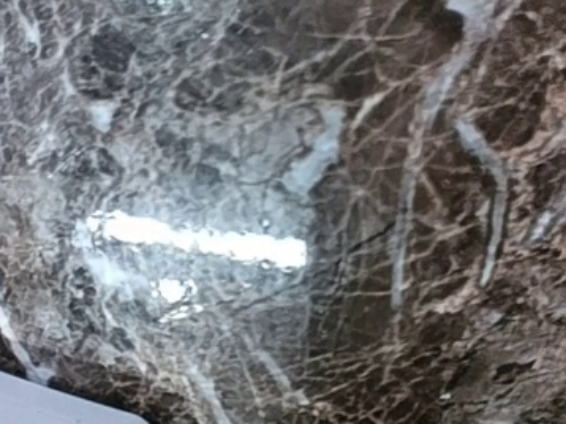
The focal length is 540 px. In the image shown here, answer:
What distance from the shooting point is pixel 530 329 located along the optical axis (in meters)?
0.08

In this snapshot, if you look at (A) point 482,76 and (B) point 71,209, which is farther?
(B) point 71,209

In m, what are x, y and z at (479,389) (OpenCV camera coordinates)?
(0.034, 0.031, 0.086)

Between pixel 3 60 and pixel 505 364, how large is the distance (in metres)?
0.10

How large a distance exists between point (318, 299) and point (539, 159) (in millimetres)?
42

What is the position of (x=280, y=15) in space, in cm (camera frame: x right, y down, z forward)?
(0.0, -2.8, 7.5)

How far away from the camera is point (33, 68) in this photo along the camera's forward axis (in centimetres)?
9.0

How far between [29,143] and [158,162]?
0.03 metres

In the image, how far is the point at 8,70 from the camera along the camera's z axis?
9.1 centimetres

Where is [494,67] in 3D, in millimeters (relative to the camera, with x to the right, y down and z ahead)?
(29, -20, 68)

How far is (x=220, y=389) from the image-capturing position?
0.334 ft

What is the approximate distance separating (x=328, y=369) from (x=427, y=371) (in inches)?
0.69

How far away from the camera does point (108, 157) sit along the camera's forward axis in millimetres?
91

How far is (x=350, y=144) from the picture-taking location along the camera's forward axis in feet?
0.26

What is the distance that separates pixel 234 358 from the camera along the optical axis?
0.10m

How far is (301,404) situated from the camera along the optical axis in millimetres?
97

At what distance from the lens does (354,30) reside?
0.07 metres

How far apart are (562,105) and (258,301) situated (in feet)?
0.19

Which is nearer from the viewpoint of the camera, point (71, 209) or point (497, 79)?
point (497, 79)

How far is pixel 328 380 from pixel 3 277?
0.244 feet
